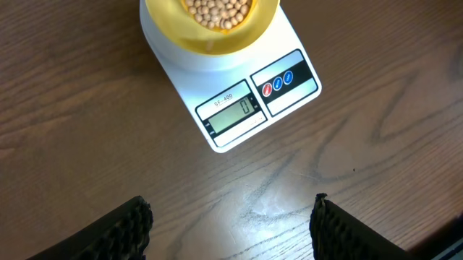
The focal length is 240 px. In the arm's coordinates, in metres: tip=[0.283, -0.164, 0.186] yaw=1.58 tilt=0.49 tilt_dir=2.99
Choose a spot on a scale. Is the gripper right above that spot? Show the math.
Scale: pixel (241, 89)
Where the gripper would land: (218, 161)
Error right in the picture ~ 0.025 m
Error up in the picture ~ 0.085 m
Picture right, in the arm's axes = (cos(yaw), sin(yaw)) = (cos(1.58), sin(1.58)) = (-0.009, 1.000)
Picture up, in the arm's axes = (-sin(yaw), cos(yaw)) = (-1.000, -0.009)
Move = error right * picture right + error up * picture up = 0.025 * (-0.009, 1.000) + 0.085 * (-1.000, -0.009) = (-0.085, 0.024) m
Goal = tip + move = (0.283, -0.164) + (-0.085, 0.024) = (0.198, -0.140) m
Distance to move = sqrt((-0.085)**2 + 0.024**2) = 0.088 m
Lined up (within 0.02 m)? 0.088 >= 0.02, so no
